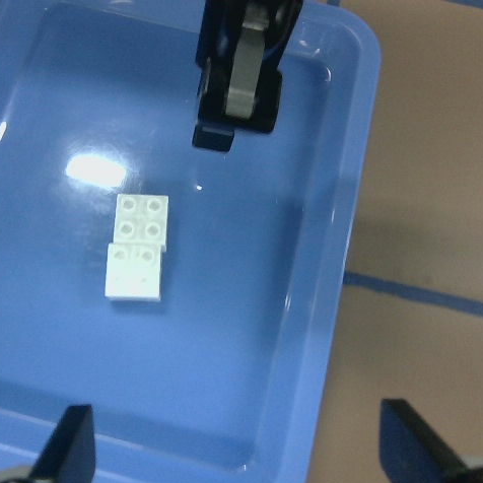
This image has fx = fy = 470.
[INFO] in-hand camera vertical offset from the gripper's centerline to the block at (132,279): Up: 2.3cm.
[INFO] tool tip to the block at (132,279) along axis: 12.1cm.
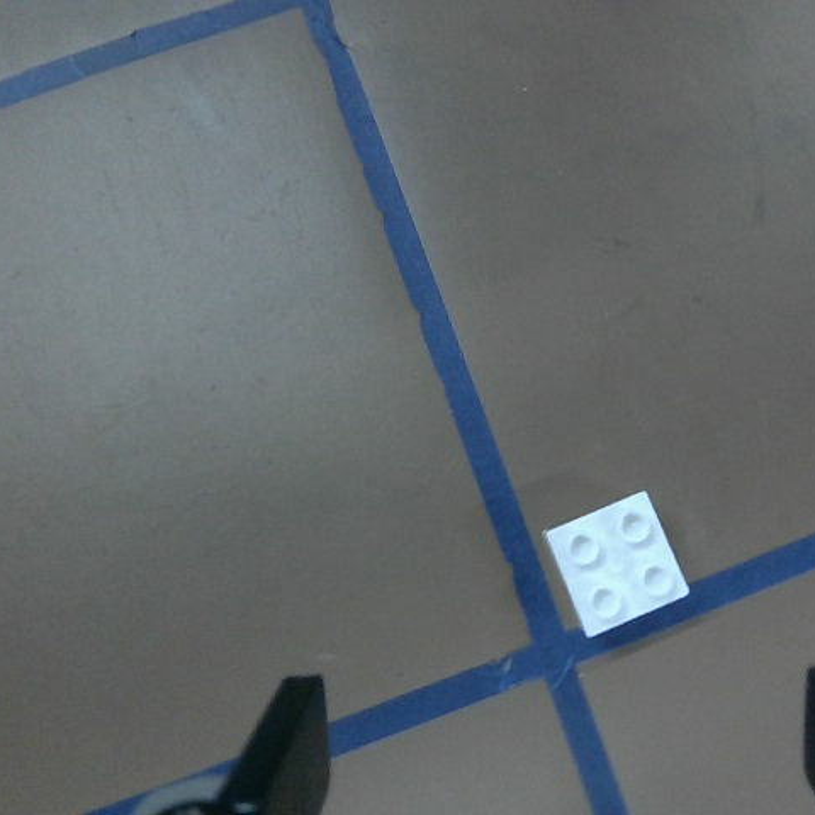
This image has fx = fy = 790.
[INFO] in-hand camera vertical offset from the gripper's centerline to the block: Up: 0.8cm.
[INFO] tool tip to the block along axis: 6.8cm.
